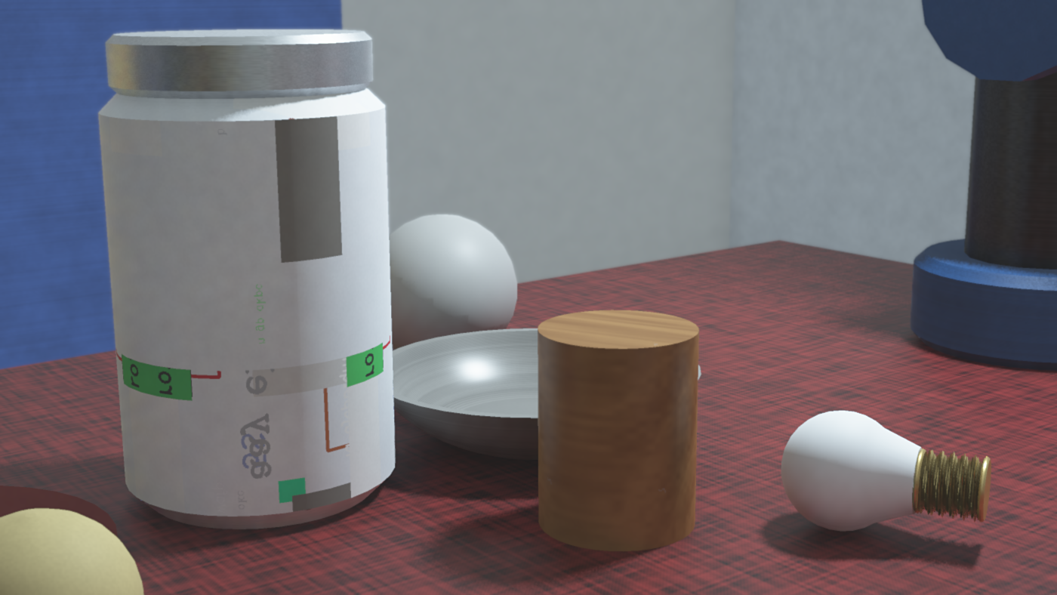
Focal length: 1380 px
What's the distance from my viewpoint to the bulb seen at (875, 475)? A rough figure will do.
0.34m.
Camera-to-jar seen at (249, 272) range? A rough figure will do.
0.34m.
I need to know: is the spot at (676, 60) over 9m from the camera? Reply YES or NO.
NO.
